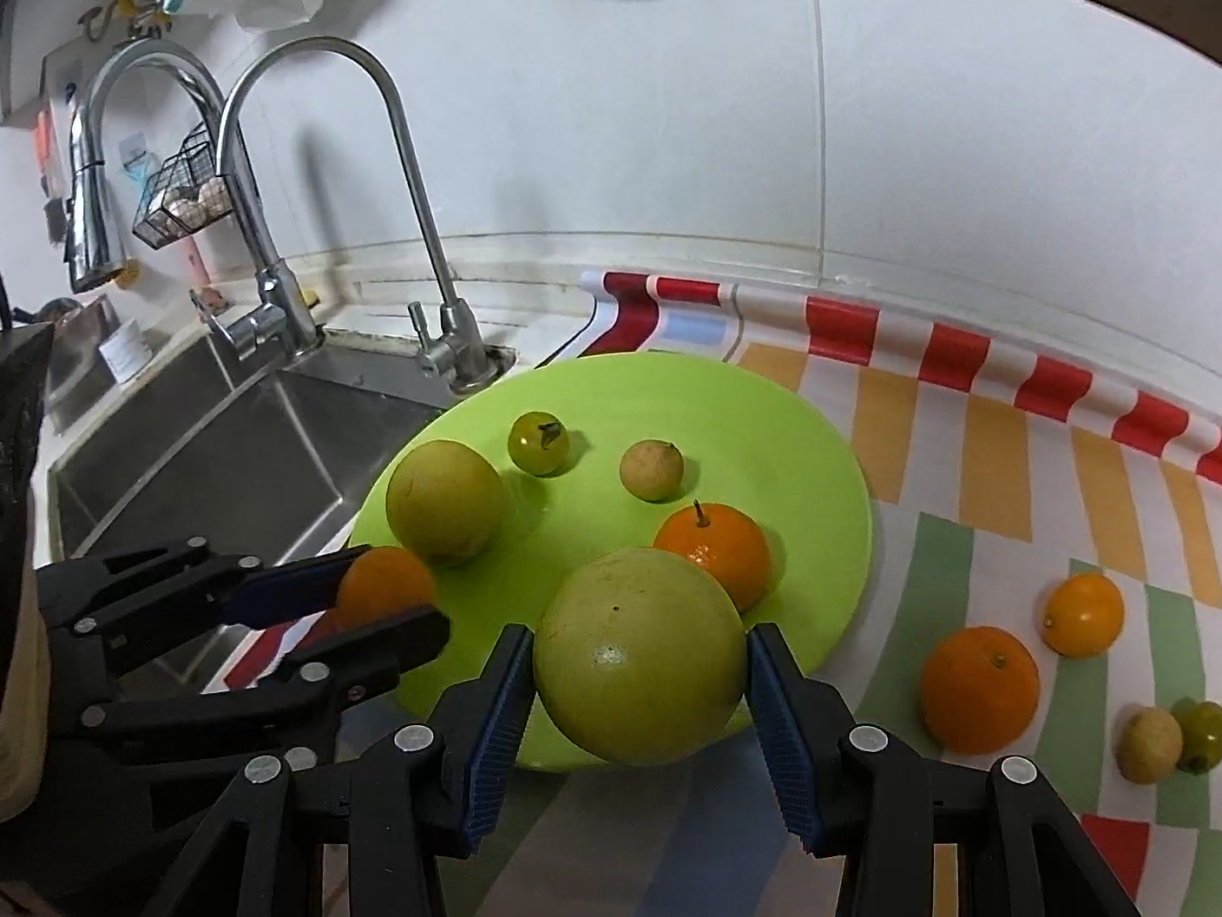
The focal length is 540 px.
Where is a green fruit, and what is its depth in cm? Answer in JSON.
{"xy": [639, 636], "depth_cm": 10.0}
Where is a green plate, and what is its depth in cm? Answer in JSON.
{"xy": [759, 452], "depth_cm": 23.6}
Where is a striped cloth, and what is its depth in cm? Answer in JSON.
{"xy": [624, 895], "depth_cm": 12.3}
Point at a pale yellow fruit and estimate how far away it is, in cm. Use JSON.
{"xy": [446, 499], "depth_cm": 19.2}
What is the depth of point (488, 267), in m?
0.399
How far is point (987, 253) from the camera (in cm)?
23.0
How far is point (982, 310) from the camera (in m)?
0.253
